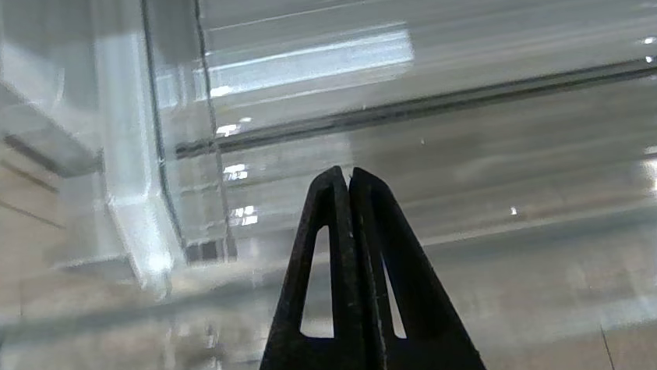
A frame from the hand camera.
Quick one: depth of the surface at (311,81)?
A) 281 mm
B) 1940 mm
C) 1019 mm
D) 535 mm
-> A
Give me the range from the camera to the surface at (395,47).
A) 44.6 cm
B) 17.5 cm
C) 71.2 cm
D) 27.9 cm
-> D
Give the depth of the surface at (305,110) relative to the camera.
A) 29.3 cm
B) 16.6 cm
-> A
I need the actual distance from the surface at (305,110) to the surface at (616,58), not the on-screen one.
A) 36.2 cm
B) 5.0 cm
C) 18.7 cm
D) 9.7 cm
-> C
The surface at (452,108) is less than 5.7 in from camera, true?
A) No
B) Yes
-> A
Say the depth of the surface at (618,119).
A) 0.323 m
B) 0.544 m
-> A
